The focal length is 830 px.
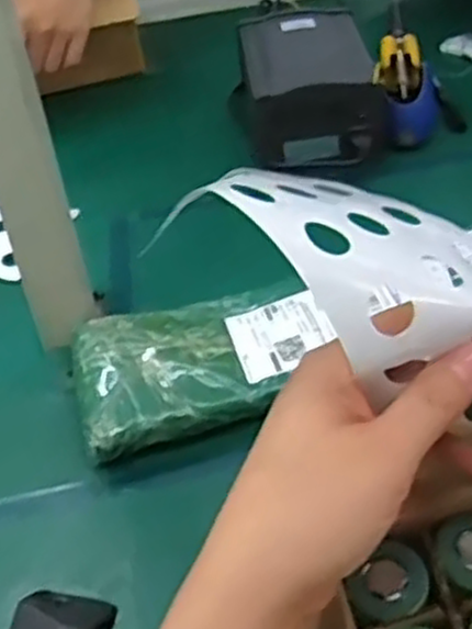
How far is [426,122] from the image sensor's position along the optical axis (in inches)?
33.02

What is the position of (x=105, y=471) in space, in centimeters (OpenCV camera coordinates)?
(-8.6, 10.2, 59.5)

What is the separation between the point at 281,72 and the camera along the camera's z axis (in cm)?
79.5

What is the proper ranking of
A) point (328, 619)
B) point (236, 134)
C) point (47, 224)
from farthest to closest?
1. point (236, 134)
2. point (47, 224)
3. point (328, 619)

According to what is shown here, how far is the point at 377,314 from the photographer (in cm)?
28.4

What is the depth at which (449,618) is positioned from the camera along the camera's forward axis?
0.332 metres

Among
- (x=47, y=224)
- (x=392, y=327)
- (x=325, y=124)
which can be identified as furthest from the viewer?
(x=325, y=124)

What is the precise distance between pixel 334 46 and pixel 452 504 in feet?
1.896

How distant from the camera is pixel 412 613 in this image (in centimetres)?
33.8

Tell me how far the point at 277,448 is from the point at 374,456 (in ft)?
0.109

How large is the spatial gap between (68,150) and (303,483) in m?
0.749

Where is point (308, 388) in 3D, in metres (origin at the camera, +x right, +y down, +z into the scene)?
(0.026, 0.025, 0.300)

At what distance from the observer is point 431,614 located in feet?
1.095

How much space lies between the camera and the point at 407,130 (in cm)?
82.6

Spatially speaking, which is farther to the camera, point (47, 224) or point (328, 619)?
point (47, 224)

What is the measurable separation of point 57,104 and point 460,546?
0.844 metres

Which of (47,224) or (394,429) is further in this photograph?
(47,224)

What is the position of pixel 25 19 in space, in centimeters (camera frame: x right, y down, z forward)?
(-21.8, -30.6, 84.3)

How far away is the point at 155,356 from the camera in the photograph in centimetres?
61.2

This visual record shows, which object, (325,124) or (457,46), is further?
(457,46)

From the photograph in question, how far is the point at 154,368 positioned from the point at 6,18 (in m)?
0.256

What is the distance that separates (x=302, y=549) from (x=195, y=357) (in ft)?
1.095

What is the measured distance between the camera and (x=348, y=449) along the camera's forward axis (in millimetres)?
290
